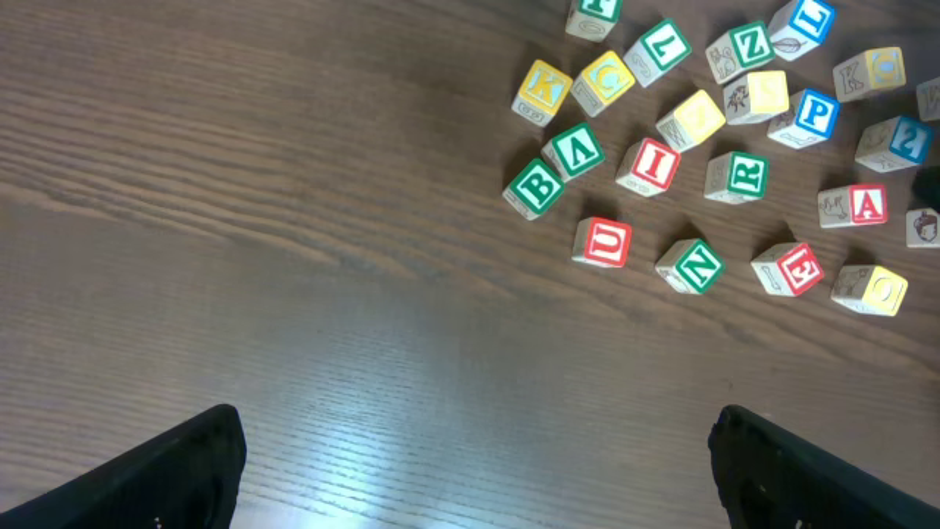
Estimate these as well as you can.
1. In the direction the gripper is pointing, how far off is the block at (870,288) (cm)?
23.8cm forward.
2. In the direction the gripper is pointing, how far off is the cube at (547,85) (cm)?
28.3cm forward.
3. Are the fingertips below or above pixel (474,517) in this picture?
The fingertips appear above pixel (474,517) in the picture.
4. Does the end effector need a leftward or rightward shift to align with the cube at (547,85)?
Pretty sure it's right.
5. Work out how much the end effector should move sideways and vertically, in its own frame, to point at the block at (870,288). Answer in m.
You'd move 0.295m to the right and 0.098m down.
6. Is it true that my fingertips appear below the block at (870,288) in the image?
Yes.
